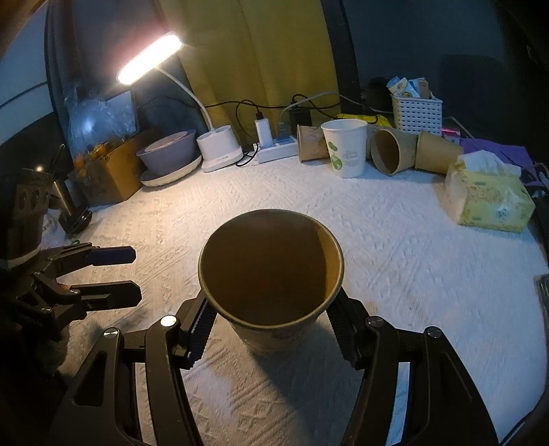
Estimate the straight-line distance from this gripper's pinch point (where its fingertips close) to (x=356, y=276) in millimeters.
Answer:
85

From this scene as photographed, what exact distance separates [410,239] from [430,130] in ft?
0.877

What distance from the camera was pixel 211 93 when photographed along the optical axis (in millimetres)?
405

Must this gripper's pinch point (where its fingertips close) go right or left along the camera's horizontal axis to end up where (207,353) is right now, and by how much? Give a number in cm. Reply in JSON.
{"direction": "left", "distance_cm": 5.2}

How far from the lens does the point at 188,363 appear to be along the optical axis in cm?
6.2

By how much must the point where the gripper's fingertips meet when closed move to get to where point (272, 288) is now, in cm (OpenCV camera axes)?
(0.0, 0.8, 1.4)

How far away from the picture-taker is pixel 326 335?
5.40 inches

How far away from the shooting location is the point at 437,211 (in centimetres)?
20.0

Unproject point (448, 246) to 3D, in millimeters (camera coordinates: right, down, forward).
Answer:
(181, 23, 159)

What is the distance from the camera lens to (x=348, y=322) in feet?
0.250

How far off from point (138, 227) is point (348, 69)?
0.551 metres

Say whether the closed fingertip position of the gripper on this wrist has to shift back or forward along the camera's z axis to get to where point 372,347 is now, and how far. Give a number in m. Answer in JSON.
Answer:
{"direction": "back", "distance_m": 0.066}

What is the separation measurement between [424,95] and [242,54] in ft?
1.292

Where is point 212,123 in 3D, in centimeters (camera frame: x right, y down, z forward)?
(-14.4, -24.6, 45.6)

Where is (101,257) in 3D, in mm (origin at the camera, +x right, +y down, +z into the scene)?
(-177, 34, 166)

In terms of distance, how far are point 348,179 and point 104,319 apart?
0.391 metres

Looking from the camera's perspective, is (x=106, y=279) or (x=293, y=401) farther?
(x=106, y=279)

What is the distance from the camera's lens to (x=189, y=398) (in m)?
0.110

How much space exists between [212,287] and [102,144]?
55.0 cm

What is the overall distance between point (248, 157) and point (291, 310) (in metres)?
0.395

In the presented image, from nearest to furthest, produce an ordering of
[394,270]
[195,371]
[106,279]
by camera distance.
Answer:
[195,371]
[394,270]
[106,279]

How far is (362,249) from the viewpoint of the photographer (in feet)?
0.633

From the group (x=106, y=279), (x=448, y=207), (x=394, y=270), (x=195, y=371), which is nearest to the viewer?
(x=195, y=371)

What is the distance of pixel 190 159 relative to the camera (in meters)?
0.472

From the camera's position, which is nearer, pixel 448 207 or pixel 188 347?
pixel 188 347

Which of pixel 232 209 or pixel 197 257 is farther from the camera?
pixel 232 209

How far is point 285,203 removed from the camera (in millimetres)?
286
